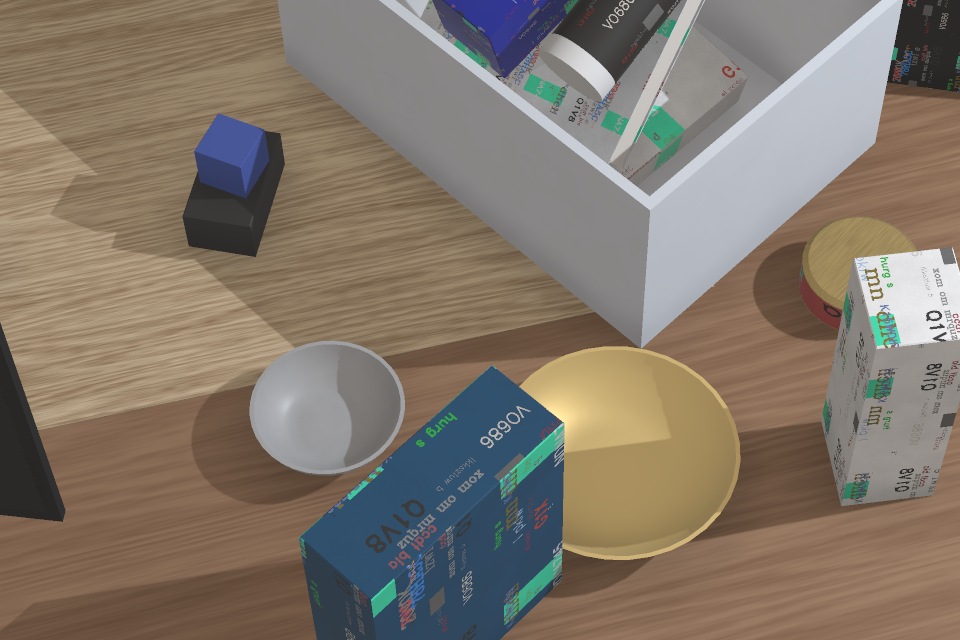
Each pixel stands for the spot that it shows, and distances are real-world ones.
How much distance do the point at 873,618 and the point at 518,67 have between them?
0.487 m

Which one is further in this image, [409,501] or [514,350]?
[514,350]

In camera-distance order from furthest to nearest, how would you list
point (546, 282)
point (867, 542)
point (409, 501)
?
point (546, 282)
point (867, 542)
point (409, 501)

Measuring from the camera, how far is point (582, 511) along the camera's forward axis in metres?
1.632

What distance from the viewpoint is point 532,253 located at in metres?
1.742

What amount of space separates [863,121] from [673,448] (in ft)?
0.973

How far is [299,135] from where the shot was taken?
1.819 meters

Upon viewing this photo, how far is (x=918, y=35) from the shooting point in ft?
5.853

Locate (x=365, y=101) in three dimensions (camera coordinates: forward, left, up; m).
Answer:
(1.794, 0.087, 0.165)

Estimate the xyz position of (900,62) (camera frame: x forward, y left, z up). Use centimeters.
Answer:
(181.3, -32.1, 19.7)

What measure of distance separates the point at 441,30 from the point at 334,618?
0.548 m

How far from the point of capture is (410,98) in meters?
1.731

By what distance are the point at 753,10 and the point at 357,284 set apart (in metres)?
0.367

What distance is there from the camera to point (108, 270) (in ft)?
5.753

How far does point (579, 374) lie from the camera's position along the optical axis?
1670 mm

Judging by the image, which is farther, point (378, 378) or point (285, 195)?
point (285, 195)

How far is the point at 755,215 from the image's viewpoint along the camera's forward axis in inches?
67.39
